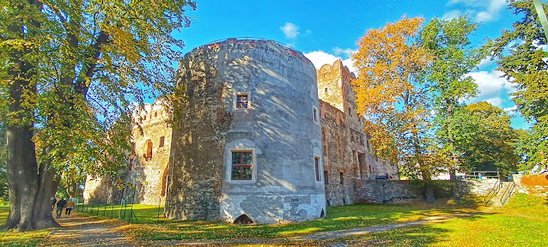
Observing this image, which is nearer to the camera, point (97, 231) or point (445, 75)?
point (97, 231)

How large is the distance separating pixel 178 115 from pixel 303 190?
7.30 m

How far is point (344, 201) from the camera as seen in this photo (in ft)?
78.7

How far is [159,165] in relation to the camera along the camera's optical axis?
24.9 m

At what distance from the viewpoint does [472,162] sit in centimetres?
2728

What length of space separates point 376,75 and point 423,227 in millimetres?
13765

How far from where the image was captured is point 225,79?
13625mm

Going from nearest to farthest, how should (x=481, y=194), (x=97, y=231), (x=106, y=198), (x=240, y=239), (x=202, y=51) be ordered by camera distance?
(x=240, y=239) → (x=97, y=231) → (x=202, y=51) → (x=481, y=194) → (x=106, y=198)

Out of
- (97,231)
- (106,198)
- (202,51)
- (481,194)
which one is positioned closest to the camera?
(97,231)

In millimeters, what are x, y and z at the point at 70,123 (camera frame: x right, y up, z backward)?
(-6895, 15, -9312)

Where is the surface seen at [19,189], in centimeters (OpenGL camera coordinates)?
(-911, -235, -982)

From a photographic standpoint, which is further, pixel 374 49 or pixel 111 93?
pixel 374 49

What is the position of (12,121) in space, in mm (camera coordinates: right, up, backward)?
(-8162, 67, -8562)

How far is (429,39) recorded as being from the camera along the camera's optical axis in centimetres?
2256

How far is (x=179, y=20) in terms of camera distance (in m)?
13.4

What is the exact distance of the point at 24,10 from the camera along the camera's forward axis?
8078 mm

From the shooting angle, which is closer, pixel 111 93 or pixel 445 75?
pixel 111 93

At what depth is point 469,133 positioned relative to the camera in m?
19.8

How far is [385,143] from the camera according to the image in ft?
66.4

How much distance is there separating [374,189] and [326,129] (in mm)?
7357

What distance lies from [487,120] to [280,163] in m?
19.3

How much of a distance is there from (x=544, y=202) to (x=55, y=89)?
25.5 m

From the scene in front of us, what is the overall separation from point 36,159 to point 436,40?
88.9 ft
